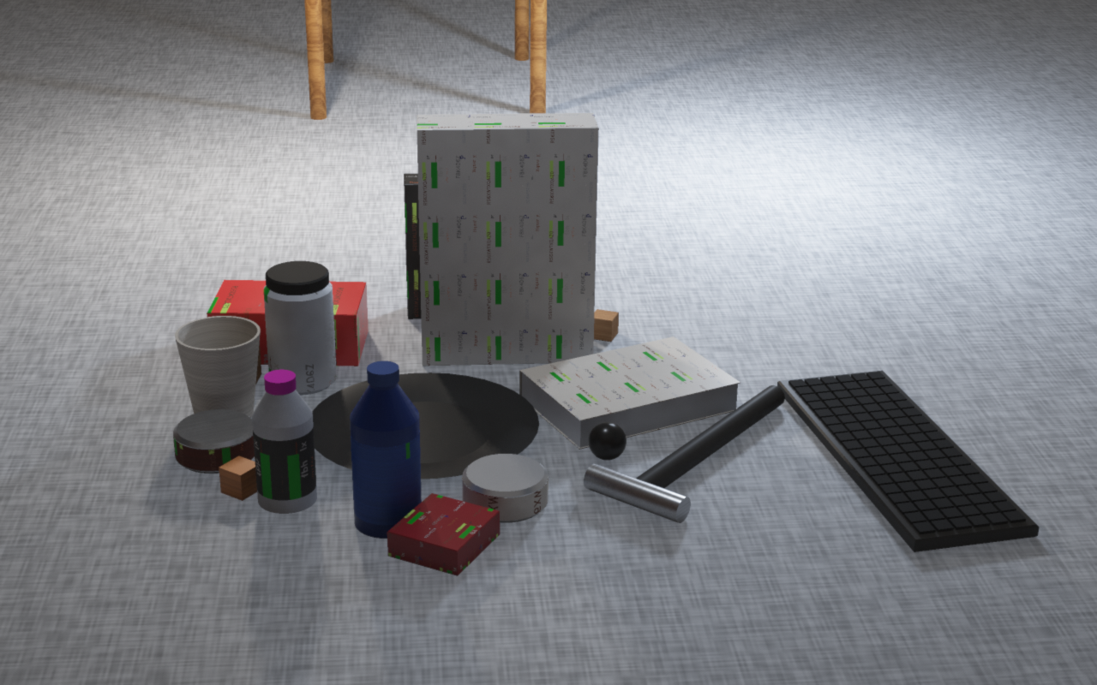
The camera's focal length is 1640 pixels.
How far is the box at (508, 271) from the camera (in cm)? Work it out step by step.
Real size ~ 29.4 cm
Opposite edges: (507, 114), (510, 363)
Apparent size = sqrt((510 - 507)**2 + (363 - 114)**2) = 249 px
Depth = focal length * real size / apparent size = 1640 * 29.4 / 249 = 193.6 cm
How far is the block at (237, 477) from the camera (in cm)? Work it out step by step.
Real size ~ 4.2 cm
Opposite edges: (236, 457), (239, 499)
Apparent size = sqrt((239 - 236)**2 + (499 - 457)**2) = 42 px
Depth = focal length * real size / apparent size = 1640 * 4.2 / 42 = 164.0 cm
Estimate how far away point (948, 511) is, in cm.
158.7
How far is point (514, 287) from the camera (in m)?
1.882
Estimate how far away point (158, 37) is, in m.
3.332
